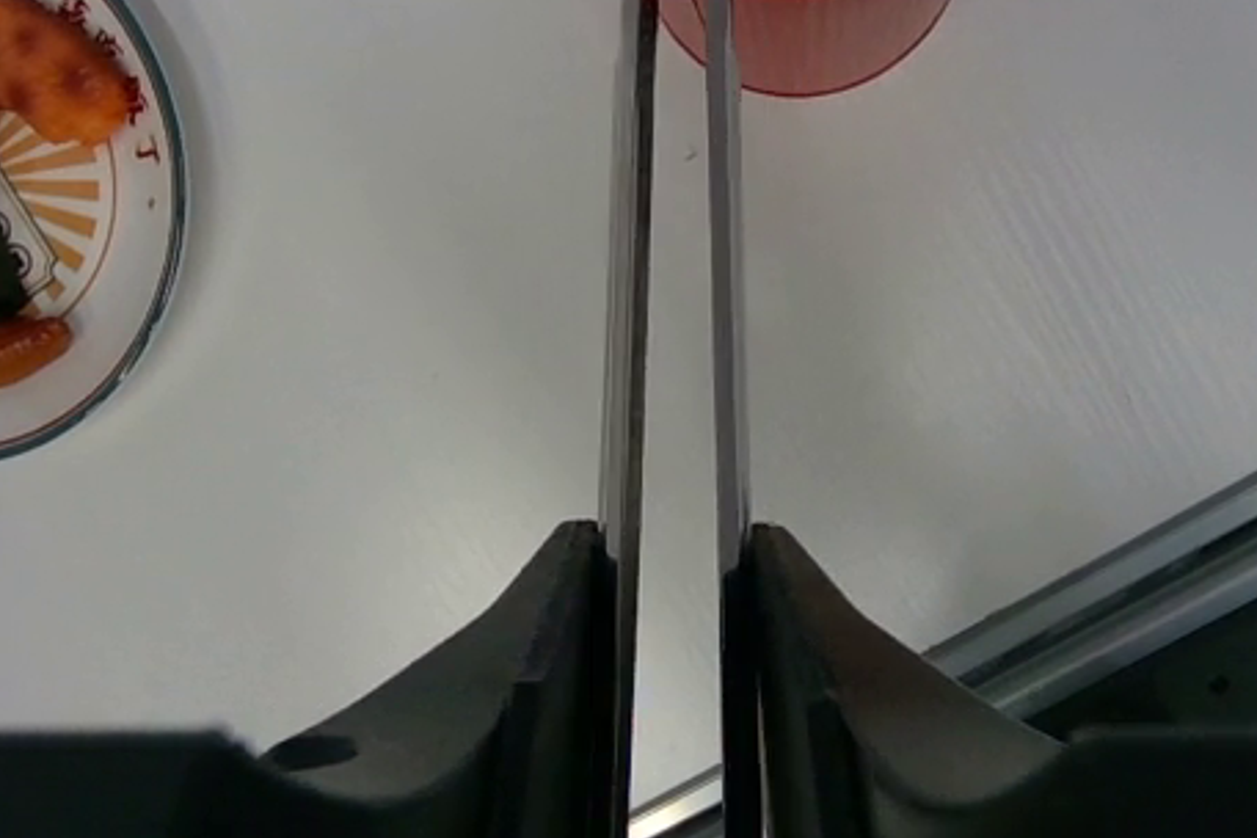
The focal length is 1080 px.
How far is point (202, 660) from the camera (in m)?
0.404
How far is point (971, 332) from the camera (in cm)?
35.8
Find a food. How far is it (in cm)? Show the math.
Pixel: (34, 67)
Edge pixels: (10, 110), (68, 19)
Size in pixels = sqrt((68 - 10)**2 + (110 - 19)**2) = 108 px
Actual size ~ 3.6 cm
Depth = focal length * actual size / size in pixels = 1080 * 3.6 / 108 = 36.0 cm
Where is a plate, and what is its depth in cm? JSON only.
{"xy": [89, 213], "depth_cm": 38.3}
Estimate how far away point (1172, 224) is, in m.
0.347
